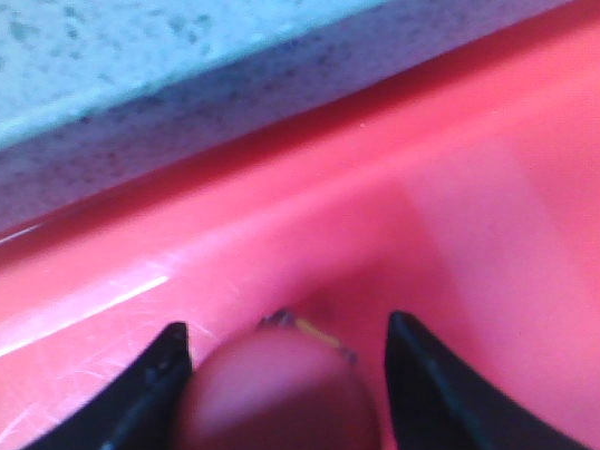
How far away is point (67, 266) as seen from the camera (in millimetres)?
173

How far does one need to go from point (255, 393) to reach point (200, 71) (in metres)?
0.057

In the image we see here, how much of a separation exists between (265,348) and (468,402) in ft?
0.109

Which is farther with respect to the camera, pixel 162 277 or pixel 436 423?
pixel 162 277

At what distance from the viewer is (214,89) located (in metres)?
0.109

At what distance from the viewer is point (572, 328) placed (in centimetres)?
17.7

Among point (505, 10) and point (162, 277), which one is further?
point (162, 277)

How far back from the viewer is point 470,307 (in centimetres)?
17.7

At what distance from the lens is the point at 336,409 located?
0.309 ft

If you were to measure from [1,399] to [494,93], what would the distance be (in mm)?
188

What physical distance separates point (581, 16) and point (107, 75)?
170mm

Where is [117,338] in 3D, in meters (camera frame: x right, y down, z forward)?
(-0.056, 0.035, 0.169)

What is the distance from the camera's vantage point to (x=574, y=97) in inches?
7.65

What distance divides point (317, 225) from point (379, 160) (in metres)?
0.032

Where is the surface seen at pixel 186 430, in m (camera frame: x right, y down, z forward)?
(-0.018, 0.034, 0.090)

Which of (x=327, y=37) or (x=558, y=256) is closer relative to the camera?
(x=327, y=37)

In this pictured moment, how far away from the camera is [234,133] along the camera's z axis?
14.2cm

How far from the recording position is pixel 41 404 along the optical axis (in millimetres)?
163

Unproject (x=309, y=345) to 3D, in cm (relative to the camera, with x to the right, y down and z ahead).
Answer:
(0.2, 2.1, 9.6)

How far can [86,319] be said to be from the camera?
0.169m

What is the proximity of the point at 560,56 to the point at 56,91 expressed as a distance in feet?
0.574

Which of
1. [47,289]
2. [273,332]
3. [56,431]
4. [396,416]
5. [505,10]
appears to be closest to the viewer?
[56,431]

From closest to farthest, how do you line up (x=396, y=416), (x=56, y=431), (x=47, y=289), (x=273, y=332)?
(x=56, y=431) < (x=273, y=332) < (x=396, y=416) < (x=47, y=289)
